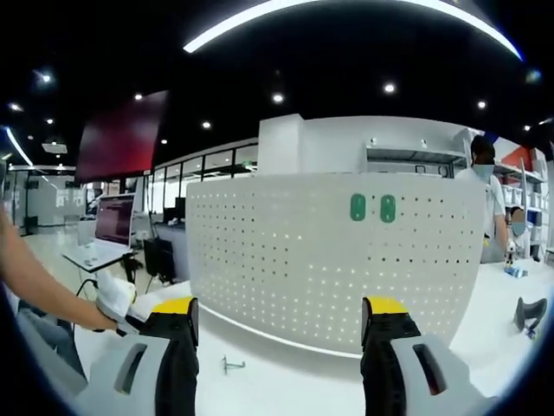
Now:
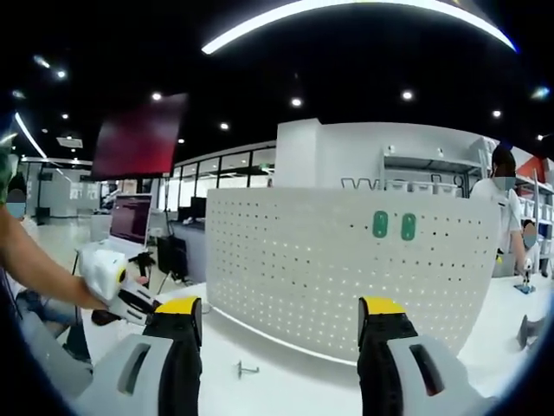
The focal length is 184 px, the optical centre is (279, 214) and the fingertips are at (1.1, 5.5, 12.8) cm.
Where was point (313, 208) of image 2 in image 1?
[291, 194]
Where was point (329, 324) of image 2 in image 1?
[313, 314]
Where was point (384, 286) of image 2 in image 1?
[367, 271]
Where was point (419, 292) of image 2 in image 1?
[404, 276]
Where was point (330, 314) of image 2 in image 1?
[313, 303]
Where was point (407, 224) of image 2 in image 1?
[386, 205]
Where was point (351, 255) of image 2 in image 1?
[330, 240]
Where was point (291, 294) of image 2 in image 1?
[273, 285]
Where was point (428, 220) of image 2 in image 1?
[409, 201]
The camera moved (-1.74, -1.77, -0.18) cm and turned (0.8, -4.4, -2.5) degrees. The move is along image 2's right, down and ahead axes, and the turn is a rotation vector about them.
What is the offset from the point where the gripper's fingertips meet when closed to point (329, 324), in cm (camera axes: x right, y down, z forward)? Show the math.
Same point in image 1: (313, 314)
Lens distortion: too large to triangulate
Estimated depth ≈ 31.5 cm
Right of the camera ≈ 10.1 cm
Down from the camera ≈ 22.3 cm
Offset = (right, down, depth) - fingertips = (10.1, 22.3, 31.5) - (1.1, 5.5, 12.8) = (9.0, 16.8, 18.7) cm
Is that point where the fingertips would close? no
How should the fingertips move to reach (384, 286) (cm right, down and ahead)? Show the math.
Same point in image 1: (367, 271)
Lens distortion: too large to triangulate
Estimated depth ≈ 26.7 cm
Right of the camera ≈ 18.5 cm
Down from the camera ≈ 12.6 cm
Offset = (right, down, depth) - fingertips = (18.5, 12.6, 26.7) - (1.1, 5.5, 12.8) = (17.4, 7.1, 13.9) cm
Is that point where the fingertips would close? no
